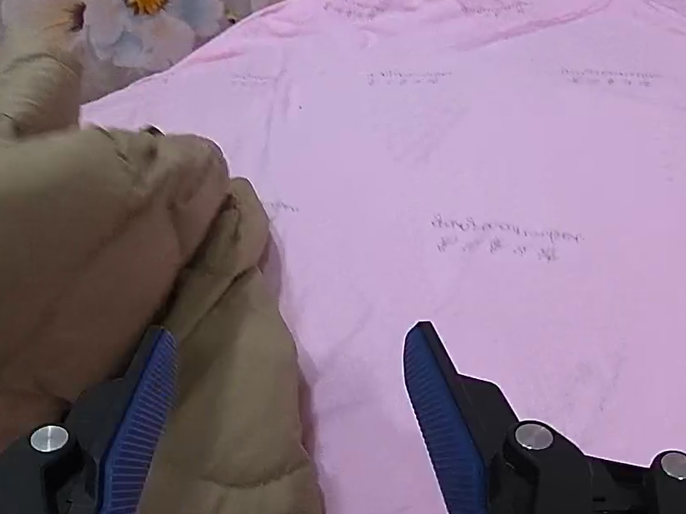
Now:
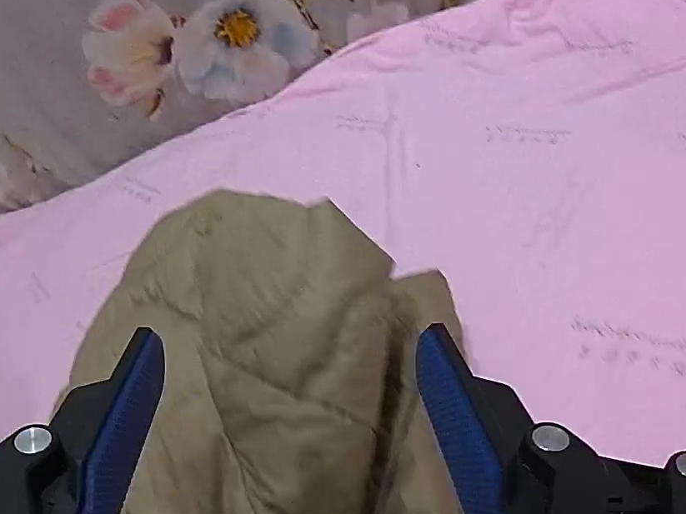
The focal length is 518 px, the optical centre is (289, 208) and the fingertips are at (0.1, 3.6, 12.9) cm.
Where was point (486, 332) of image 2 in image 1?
[341, 233]
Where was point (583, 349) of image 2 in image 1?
[442, 242]
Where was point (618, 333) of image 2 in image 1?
[481, 227]
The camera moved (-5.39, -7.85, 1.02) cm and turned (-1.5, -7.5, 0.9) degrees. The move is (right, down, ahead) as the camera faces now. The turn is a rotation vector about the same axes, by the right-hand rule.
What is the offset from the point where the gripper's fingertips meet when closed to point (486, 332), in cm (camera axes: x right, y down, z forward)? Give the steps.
Same point in image 1: (341, 233)
Lens distortion: too large to triangulate
Depth ≈ 32.9 cm
Right of the camera ≈ 13.5 cm
Down from the camera ≈ 8.5 cm
From the fingertips = (right, down, depth) - fingertips = (13.5, 8.5, 32.9) - (0.1, 3.6, 12.9) = (13.4, 4.9, 20.0) cm
Between the fingers? no
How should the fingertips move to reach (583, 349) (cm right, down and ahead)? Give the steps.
Same point in image 1: (442, 242)
Lens distortion: too large to triangulate
Depth ≈ 28.0 cm
Right of the camera ≈ 18.5 cm
Down from the camera ≈ 8.9 cm
From the fingertips = (right, down, depth) - fingertips = (18.5, 8.9, 28.0) - (0.1, 3.6, 12.9) = (18.4, 5.3, 15.1) cm
Between the fingers? no
